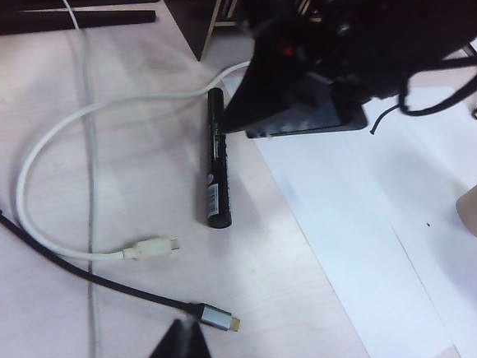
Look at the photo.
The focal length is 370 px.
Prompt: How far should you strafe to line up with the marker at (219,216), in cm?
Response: Right by 0.5 cm.

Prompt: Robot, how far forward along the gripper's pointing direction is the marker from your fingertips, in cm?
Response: ~16.5 cm.

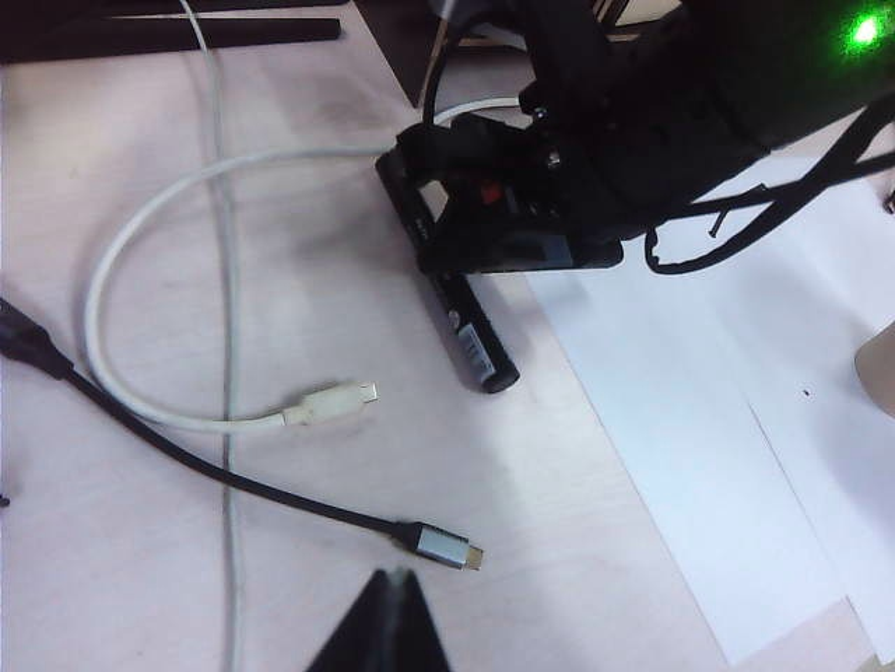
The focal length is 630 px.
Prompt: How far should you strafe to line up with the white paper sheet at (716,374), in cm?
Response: Right by 14.3 cm.

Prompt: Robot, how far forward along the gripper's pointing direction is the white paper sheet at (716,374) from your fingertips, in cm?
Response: ~22.3 cm.

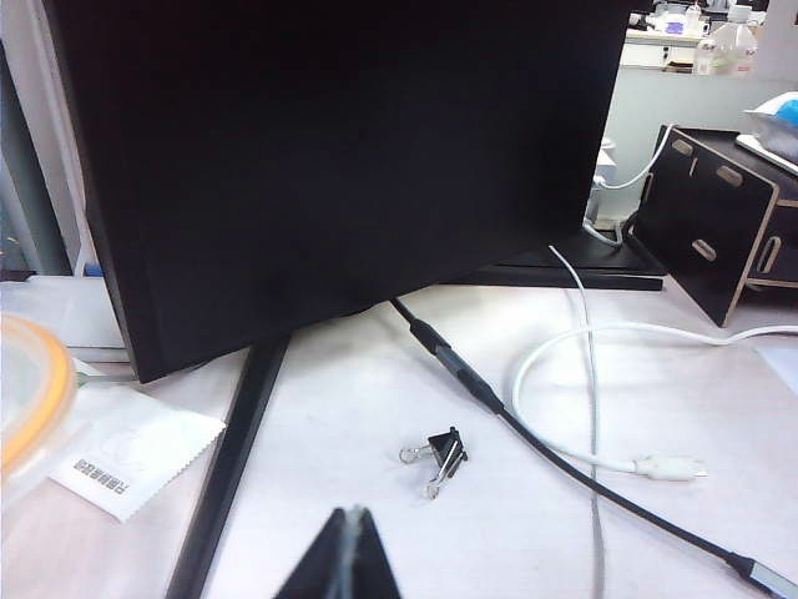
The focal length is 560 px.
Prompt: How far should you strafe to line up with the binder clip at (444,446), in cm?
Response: Right by 2.6 cm.

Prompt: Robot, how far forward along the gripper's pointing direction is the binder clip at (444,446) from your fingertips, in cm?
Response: ~16.3 cm.

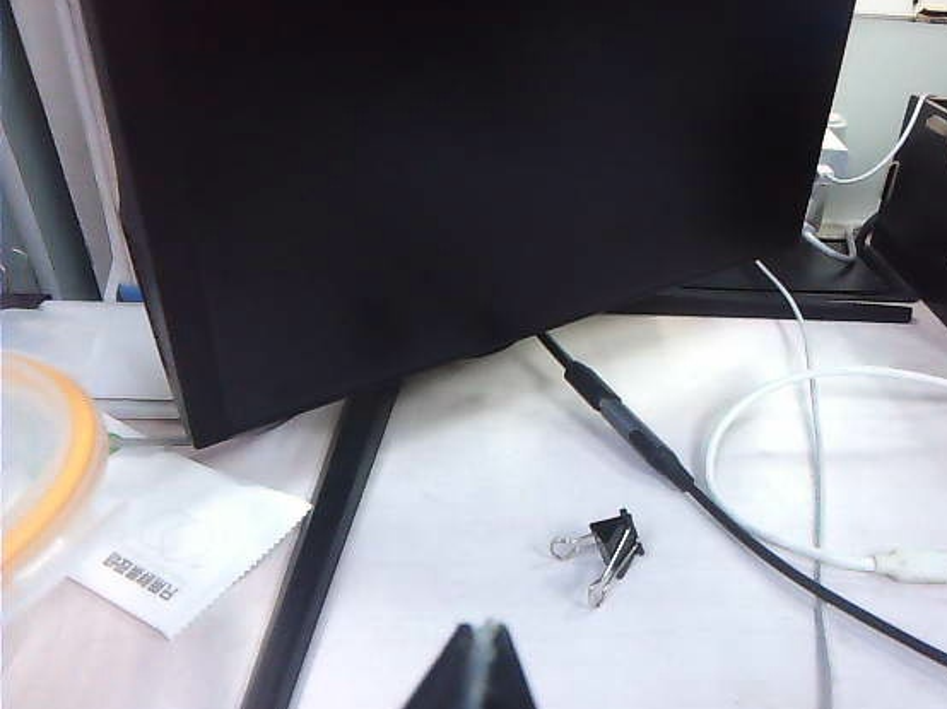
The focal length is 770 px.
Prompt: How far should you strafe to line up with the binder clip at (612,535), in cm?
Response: Right by 2.8 cm.

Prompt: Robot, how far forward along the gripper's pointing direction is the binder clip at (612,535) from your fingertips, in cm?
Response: ~16.3 cm.

